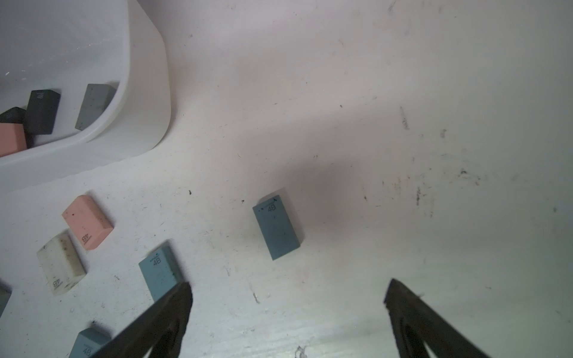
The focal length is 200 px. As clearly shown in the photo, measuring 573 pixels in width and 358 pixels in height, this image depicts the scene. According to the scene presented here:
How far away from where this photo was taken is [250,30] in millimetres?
214

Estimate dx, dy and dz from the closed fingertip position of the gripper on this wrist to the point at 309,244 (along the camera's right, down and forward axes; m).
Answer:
(0.017, 0.003, 0.075)

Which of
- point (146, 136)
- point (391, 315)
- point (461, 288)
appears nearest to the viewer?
point (391, 315)

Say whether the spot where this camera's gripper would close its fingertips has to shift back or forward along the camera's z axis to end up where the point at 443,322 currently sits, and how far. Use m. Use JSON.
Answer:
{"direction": "back", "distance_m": 0.026}

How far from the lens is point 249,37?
0.213 metres

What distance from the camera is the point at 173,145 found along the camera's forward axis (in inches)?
7.90

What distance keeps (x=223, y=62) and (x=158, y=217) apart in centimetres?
15.9

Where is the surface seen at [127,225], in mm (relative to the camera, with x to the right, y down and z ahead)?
(-153, 43, 192)

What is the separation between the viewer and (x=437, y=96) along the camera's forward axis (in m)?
0.179

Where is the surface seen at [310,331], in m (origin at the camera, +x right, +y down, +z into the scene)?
(0.018, 0.114, 0.158)

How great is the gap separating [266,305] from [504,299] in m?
0.178

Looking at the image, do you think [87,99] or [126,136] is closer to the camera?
[126,136]

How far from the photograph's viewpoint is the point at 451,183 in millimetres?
165

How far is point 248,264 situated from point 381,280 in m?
0.109

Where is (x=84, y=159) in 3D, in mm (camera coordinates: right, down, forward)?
(-169, -14, 167)

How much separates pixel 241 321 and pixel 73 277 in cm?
15.5

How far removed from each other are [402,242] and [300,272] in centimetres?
8.6

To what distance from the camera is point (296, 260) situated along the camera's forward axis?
169 mm

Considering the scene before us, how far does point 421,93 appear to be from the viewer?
181 mm

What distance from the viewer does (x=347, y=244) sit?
166 mm

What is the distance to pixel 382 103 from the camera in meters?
0.184

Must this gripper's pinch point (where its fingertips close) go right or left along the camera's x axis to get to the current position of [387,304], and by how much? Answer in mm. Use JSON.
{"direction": "right", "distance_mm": 47}

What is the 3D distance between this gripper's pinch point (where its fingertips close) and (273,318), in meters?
0.089

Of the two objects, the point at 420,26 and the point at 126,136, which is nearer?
the point at 126,136

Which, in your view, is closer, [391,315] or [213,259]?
[391,315]

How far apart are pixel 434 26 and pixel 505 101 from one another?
0.294ft

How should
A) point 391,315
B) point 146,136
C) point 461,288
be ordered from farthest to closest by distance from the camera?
point 146,136
point 461,288
point 391,315
